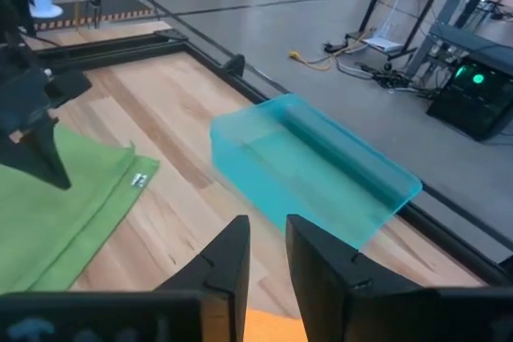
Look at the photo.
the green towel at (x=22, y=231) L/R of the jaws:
Left.
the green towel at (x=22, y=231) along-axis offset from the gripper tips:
20.4 cm.
